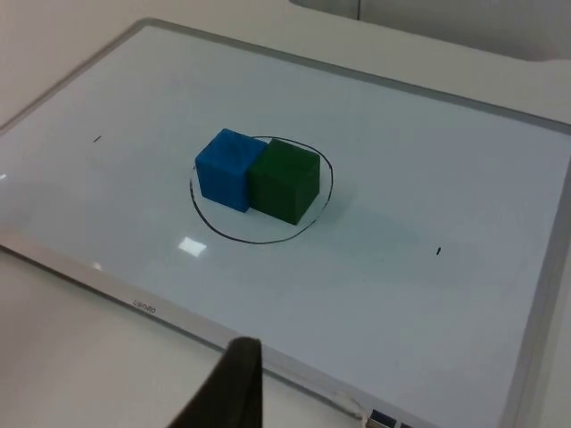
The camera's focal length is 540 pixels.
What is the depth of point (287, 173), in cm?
47.4
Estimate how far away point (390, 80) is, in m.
0.65
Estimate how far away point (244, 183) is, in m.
0.48
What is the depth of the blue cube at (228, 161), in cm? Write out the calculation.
Real size ~ 6.8 cm
Opposite edges: (216, 202), (238, 133)
Apparent size = sqrt((238 - 216)**2 + (202 - 133)**2) = 72 px
Depth = focal length * real size / apparent size = 540 * 6.8 / 72 = 51.0 cm
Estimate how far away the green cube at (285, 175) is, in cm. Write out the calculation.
Real size ~ 6.7 cm
Opposite edges: (270, 214), (297, 146)
Apparent size = sqrt((297 - 270)**2 + (214 - 146)**2) = 73 px
Depth = focal length * real size / apparent size = 540 * 6.7 / 73 = 49.6 cm
